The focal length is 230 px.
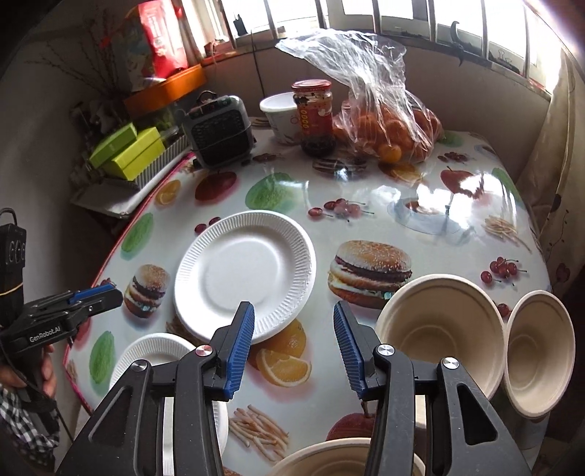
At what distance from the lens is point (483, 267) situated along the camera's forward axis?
0.670 feet

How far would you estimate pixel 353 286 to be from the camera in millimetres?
230

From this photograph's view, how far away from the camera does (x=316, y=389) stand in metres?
0.177

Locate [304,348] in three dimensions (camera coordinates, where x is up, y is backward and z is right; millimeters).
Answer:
(-96, -203, 12)

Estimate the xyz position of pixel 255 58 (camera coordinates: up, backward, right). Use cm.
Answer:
(55.4, -47.3, -10.7)

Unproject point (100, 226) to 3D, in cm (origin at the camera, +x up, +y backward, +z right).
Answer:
(11.6, -85.8, -99.8)

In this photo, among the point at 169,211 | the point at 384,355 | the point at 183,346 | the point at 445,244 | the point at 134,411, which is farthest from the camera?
the point at 169,211

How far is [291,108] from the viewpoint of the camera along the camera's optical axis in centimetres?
35.0

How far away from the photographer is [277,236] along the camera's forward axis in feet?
0.895

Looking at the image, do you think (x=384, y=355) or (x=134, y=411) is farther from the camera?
(x=384, y=355)

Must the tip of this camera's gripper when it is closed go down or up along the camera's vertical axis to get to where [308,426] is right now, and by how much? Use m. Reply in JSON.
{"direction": "down", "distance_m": 0.124}

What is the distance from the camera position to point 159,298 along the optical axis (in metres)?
0.265

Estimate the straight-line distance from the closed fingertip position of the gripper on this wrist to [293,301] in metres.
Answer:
0.089

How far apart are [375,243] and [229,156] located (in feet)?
1.031

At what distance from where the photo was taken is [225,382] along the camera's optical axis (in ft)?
0.212

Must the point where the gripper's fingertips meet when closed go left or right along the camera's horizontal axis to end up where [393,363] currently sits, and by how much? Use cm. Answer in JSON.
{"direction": "right", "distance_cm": 3.4}

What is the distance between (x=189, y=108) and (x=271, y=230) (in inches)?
23.21

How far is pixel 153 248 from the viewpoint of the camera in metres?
0.324

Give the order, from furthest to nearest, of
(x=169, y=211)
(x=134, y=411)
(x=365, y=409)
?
(x=169, y=211) > (x=365, y=409) > (x=134, y=411)

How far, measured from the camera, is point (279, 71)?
0.495 meters

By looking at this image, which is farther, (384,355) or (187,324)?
(187,324)

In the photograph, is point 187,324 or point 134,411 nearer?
point 134,411

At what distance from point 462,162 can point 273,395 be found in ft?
1.573

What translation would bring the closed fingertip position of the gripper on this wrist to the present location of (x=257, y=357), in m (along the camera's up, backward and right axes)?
(-0.071, -0.075, -0.035)

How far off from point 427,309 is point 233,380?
0.597ft

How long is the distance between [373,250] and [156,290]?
0.293 meters

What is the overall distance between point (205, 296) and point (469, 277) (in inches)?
12.41
